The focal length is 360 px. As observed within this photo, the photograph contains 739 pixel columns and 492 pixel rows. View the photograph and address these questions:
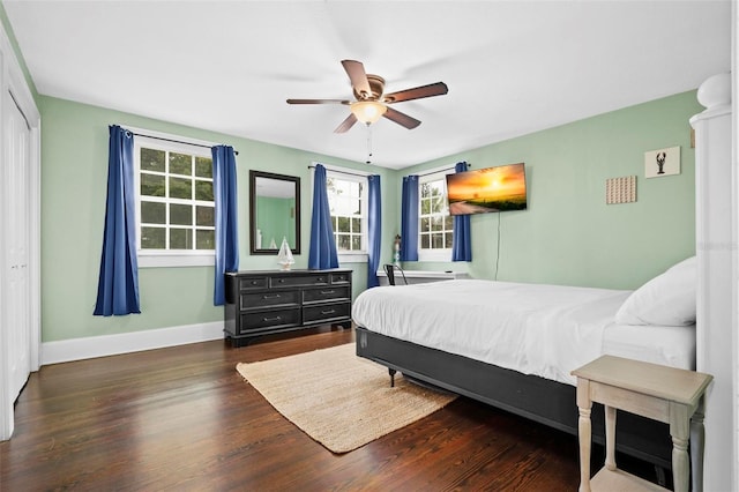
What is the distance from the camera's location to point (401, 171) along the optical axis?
650cm

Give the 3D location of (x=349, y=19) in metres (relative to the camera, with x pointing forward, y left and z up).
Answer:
(2.34, 0.13, 1.48)

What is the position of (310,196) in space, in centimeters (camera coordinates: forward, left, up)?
(538, 89, 73)

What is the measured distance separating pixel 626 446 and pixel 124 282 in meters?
4.34

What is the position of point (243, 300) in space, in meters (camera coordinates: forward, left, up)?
(4.18, 1.47, -0.64)

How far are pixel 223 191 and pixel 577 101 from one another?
13.3ft

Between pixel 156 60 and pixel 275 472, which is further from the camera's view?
pixel 156 60

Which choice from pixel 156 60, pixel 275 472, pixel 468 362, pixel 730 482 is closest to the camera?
pixel 730 482

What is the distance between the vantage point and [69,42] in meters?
2.61

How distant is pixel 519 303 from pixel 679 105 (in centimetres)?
284

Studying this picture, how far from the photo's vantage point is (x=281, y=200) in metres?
5.09

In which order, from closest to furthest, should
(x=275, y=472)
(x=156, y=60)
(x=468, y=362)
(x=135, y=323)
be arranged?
(x=275, y=472), (x=468, y=362), (x=156, y=60), (x=135, y=323)

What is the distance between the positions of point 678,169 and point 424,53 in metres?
2.70

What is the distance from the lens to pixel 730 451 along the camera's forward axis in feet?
4.02

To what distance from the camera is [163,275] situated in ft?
13.7

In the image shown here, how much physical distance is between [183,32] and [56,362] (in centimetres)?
330

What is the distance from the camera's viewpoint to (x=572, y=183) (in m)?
4.19

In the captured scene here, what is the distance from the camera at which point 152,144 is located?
4.14m

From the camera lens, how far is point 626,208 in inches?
148

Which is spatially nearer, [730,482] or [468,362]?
[730,482]

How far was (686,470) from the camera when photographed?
116 cm

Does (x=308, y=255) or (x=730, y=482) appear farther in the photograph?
(x=308, y=255)

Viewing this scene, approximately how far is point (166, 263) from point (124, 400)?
1.87 metres
